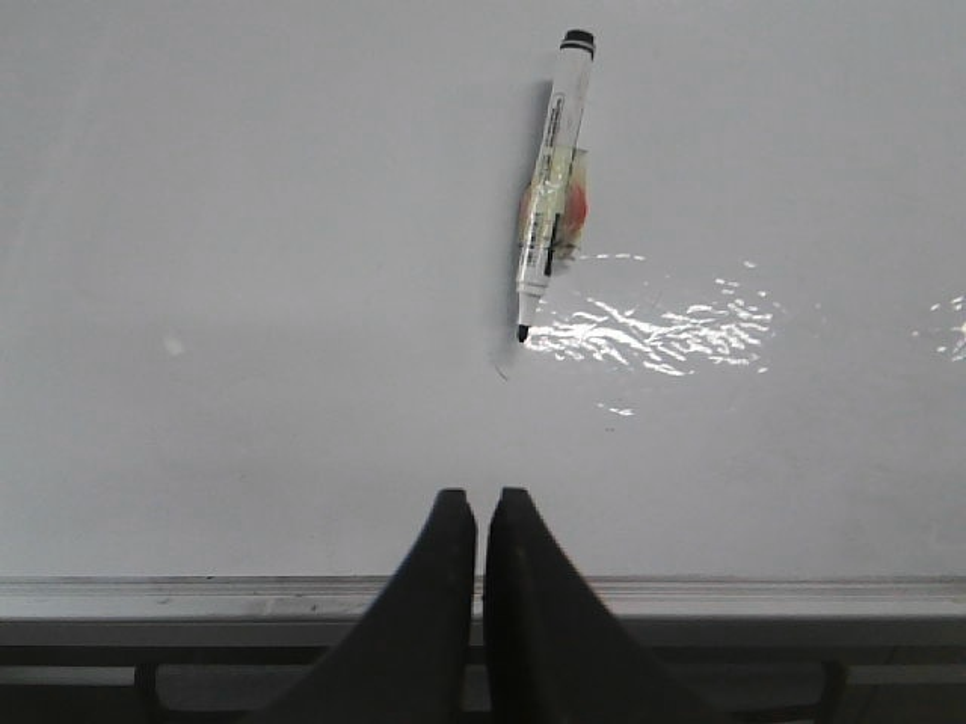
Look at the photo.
Question: Quick check: fingertips to the marker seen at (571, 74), along the approach axis, how far? Give it in millimeters. Answer in JSON.
Answer: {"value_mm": 241}

Question: Before grasping the marker, should you move the gripper right? Answer in JSON.
Answer: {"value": true}

Question: Up or down, and how much, to bring the fingers in line with the marker in the wrist camera picture? Give it in millimeters. Answer in JSON. Count up as positive.
Answer: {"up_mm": 63}

